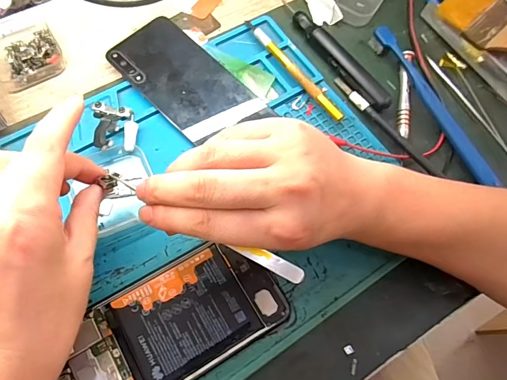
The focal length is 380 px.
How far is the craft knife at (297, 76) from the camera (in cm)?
33.9
